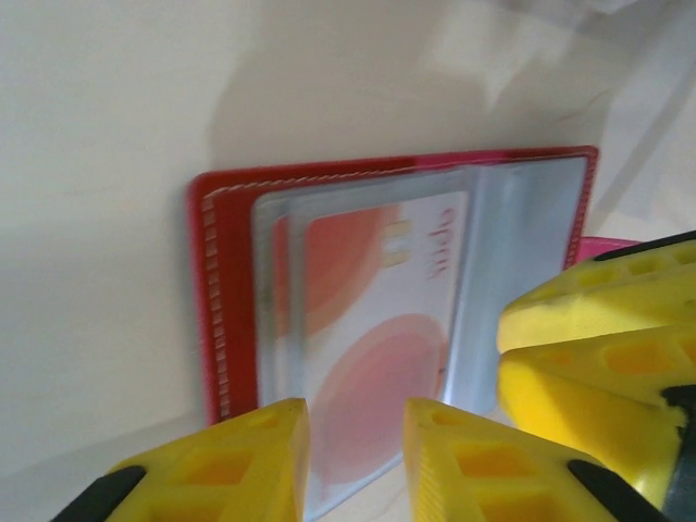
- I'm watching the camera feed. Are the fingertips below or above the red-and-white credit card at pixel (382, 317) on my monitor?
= below
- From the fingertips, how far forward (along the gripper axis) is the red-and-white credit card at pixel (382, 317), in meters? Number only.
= 0.027
